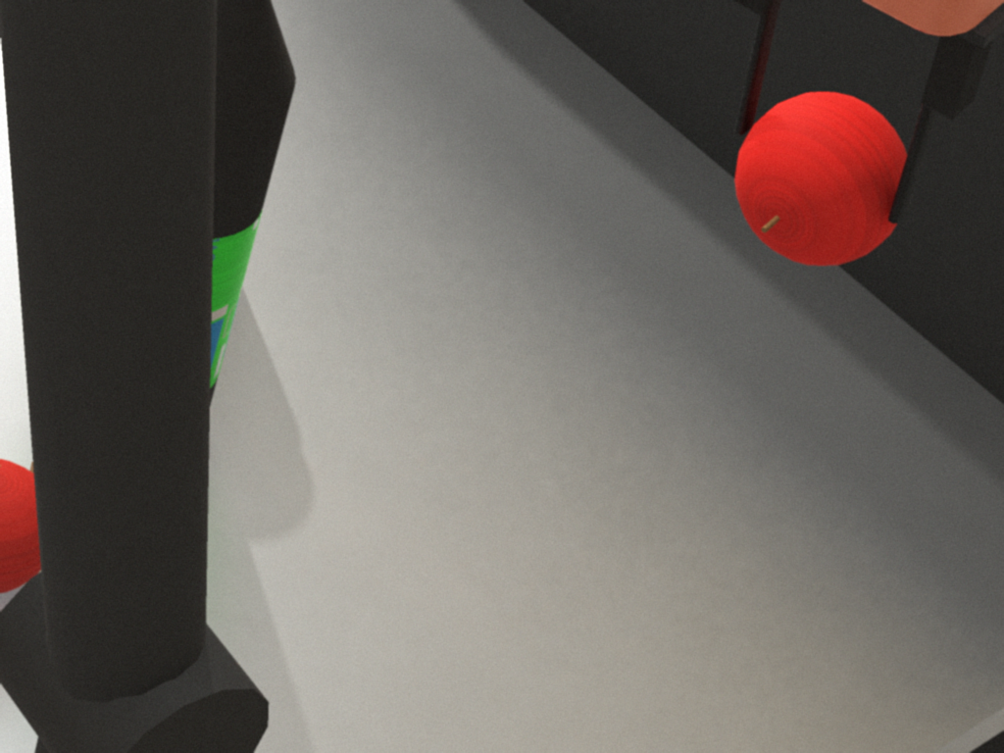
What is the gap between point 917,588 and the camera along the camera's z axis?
4.154ft

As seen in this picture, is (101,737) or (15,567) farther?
(15,567)

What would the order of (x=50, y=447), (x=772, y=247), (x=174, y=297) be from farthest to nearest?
1. (x=772, y=247)
2. (x=50, y=447)
3. (x=174, y=297)

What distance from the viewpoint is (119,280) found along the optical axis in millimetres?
614

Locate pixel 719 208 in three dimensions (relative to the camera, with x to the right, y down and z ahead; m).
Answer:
(0.156, -0.121, 1.525)

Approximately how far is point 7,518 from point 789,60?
712 millimetres

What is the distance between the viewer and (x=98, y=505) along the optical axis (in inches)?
27.12

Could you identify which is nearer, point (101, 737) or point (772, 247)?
point (101, 737)

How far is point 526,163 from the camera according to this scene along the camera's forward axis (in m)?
1.498

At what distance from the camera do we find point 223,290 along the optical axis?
110.3cm

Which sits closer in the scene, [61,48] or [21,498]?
[61,48]

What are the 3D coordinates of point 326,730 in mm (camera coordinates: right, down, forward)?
(-87, 176, 1053)

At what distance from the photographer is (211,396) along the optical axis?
117.2cm

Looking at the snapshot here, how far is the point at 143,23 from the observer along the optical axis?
54.9cm

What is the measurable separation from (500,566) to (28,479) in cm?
27.5

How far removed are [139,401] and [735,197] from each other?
94.3 cm

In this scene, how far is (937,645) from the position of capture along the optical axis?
1.232 metres

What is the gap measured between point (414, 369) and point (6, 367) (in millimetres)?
246

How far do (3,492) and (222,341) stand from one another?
163 millimetres

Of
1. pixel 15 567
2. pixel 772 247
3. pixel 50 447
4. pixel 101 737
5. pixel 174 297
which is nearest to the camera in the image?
pixel 174 297

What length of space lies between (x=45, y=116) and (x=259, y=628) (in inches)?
21.92

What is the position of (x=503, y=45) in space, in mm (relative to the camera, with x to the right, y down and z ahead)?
(1, -252, 1613)

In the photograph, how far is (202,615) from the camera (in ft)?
2.544
